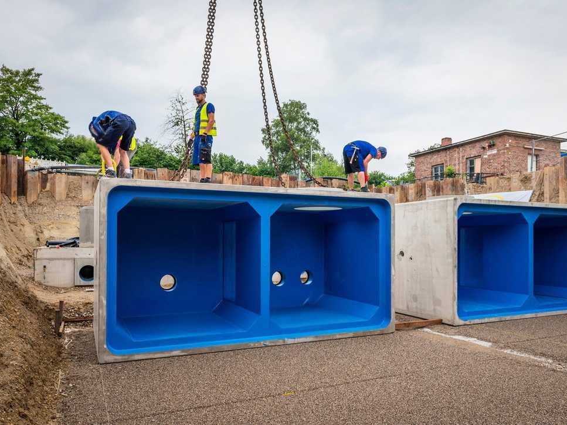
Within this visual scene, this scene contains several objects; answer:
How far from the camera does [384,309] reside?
6.54 meters

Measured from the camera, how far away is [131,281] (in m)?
6.85

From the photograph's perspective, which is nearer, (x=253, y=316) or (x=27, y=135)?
(x=253, y=316)

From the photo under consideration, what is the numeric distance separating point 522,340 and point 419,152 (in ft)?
119

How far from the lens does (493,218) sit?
8.42 m

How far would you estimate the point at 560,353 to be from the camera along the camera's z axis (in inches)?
211

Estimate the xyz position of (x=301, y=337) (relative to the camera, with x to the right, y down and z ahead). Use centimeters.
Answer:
(21, 153, 593)

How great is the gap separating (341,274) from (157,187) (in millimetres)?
3619

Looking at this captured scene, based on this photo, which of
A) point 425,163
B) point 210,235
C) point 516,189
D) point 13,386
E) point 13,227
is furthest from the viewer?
point 425,163

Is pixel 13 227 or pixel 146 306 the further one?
pixel 13 227

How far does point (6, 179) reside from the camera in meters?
15.9

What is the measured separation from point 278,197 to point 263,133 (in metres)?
48.0

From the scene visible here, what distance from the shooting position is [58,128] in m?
44.4

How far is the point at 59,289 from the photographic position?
10.7 meters

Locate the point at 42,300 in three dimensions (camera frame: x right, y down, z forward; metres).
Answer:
(-4.37, 1.59, 8.89)

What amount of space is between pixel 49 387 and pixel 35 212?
14170 mm

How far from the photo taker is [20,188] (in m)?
16.6

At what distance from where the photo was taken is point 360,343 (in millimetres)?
5894

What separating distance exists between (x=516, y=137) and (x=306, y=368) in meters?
34.5

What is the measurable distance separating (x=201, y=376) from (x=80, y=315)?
4.32 meters

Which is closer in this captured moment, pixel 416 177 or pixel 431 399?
pixel 431 399

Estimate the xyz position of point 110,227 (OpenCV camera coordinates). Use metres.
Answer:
(-1.76, 0.15, 4.98)

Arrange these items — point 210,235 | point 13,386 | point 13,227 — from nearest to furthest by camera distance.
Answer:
1. point 13,386
2. point 210,235
3. point 13,227
